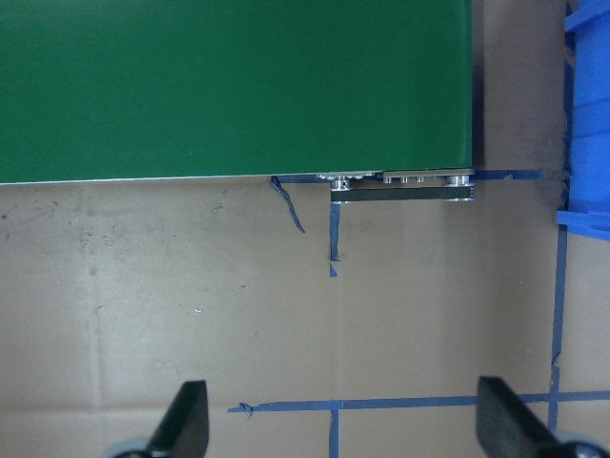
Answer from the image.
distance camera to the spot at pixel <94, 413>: 46.6 cm.
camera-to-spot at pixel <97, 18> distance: 36.1 cm.
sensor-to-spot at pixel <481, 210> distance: 45.7 cm.
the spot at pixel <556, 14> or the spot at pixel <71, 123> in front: The spot at pixel <71, 123>.
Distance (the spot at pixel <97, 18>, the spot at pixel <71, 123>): 8.8 cm.
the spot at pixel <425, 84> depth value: 37.3 cm.
